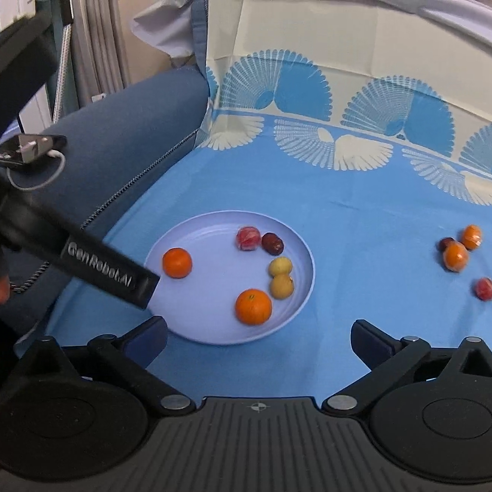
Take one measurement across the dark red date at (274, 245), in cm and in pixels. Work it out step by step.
Physical size ~ 3.3 cm
Endpoints: (262, 236), (282, 252)
Size in the image = sqrt((282 - 262)**2 + (252 - 236)**2) = 26 px
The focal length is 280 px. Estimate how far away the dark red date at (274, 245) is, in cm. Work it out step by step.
Depth = focal length * physical size / size in the image = 280 * 3.3 / 26 = 35.5 cm
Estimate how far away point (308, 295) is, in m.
0.287
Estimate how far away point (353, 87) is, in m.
0.527
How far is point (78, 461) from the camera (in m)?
0.032
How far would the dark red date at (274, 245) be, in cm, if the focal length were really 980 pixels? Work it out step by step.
Depth = focal length * physical size / size in the image = 980 * 3.3 / 26 = 124.4 cm
